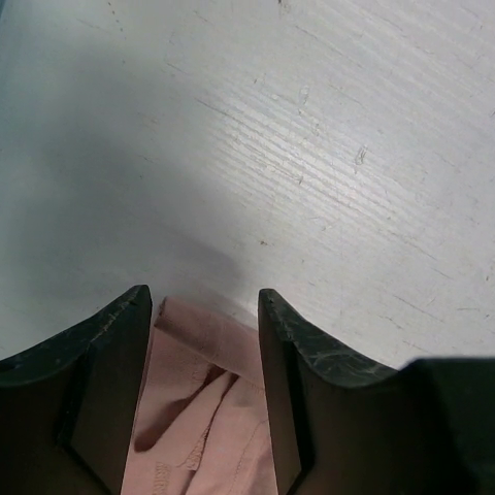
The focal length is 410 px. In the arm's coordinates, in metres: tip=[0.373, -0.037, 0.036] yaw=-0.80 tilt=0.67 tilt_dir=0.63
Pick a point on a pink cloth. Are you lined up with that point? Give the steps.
Pink cloth: pixel (200, 440)
Going straight down, the gripper lands at: (199, 280)
Offset right in the image ≈ 0.000 m
Offset up in the image ≈ -0.079 m
Image right, in the arm's axes = (cos(yaw), sin(yaw)) = (cos(-0.80), sin(-0.80)) = (0.697, -0.717)
Image up, in the arm's axes = (-sin(yaw), cos(yaw)) = (0.717, 0.697)
Move = offset right * image right + offset up * image up = 0.000 * (0.697, -0.717) + (-0.079) * (0.717, 0.697) = (-0.057, -0.055) m
New position = tip + move = (0.373, -0.037) + (-0.057, -0.055) = (0.316, -0.092) m
Distance to move = sqrt((-0.057)^2 + (-0.055)^2) = 0.079 m
Lined up (within 0.02 m)? 0.079 >= 0.02, so no
